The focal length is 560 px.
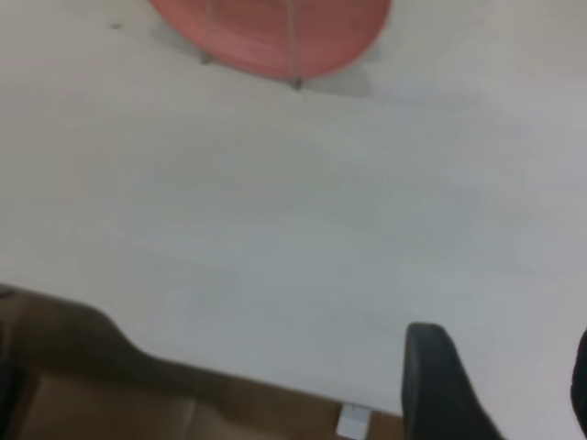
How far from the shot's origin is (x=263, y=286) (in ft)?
1.376

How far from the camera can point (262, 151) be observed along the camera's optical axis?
458mm

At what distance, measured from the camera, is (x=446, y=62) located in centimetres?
49.7

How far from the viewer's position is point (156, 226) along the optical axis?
0.431m

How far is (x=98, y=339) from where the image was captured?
40.6 centimetres

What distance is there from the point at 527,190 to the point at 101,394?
3.179 feet

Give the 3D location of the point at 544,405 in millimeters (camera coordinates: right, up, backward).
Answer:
(182, -129, -402)

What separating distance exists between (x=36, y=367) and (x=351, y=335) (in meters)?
0.953

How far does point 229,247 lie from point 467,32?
0.294m

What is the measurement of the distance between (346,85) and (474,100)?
0.112 meters

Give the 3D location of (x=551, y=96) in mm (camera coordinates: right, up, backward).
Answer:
(228, 112, -490)

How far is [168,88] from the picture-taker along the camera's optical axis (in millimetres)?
474

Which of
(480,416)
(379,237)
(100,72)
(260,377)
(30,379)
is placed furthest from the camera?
(30,379)

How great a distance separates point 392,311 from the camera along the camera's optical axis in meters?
0.418

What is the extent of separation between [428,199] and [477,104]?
0.336 feet

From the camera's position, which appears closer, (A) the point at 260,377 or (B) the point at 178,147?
(A) the point at 260,377

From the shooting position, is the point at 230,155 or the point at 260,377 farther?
the point at 230,155

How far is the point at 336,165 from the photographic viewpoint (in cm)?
45.7

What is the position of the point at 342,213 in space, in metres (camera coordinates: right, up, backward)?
(0.043, 0.009, -0.443)

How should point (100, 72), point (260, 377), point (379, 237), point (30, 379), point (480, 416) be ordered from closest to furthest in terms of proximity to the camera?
point (480, 416)
point (260, 377)
point (379, 237)
point (100, 72)
point (30, 379)

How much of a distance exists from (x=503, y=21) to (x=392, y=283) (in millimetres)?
275

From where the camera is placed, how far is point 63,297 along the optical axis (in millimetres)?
409
